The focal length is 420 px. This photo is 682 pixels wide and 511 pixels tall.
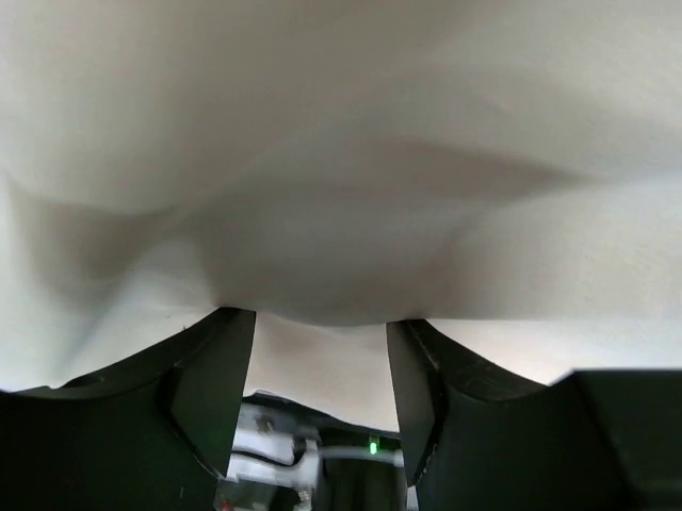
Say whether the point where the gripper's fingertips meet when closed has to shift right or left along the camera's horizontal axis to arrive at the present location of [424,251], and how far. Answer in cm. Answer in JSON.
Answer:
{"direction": "right", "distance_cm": 3.0}

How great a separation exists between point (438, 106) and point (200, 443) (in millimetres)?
91

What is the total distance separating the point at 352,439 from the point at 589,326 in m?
0.184

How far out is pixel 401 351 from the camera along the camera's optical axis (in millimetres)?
114

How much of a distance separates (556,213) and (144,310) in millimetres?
127

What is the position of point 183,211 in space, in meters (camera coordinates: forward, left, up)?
(0.111, 0.040, 0.013)

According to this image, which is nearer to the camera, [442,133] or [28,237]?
[442,133]

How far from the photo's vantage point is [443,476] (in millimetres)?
71

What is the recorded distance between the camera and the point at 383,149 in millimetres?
97

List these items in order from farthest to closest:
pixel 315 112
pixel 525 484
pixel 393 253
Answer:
pixel 393 253, pixel 315 112, pixel 525 484

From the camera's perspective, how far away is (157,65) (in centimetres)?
8.9

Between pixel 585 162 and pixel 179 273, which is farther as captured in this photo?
pixel 179 273

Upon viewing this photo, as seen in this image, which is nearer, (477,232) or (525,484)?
(525,484)

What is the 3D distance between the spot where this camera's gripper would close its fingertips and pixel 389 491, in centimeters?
17.2

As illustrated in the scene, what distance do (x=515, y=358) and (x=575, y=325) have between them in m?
0.021

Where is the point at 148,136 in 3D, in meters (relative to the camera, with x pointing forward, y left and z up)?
(0.098, 0.044, 0.029)

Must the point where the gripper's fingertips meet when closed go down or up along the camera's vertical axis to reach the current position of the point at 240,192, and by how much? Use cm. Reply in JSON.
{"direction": "up", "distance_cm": 3.4}

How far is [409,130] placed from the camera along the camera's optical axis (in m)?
0.093

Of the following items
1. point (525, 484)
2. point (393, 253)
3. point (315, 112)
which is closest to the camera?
point (525, 484)

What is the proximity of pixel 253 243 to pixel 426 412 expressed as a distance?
0.207 ft

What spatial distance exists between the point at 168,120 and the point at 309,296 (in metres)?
0.060

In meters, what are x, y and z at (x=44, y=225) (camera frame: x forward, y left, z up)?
(0.117, 0.082, 0.010)

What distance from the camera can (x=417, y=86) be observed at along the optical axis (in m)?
0.087

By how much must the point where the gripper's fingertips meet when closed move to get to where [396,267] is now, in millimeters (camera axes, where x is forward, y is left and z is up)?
(-34, -23, 14)

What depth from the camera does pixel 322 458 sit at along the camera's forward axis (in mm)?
283

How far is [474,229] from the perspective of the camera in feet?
0.354

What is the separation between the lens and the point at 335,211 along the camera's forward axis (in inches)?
4.21
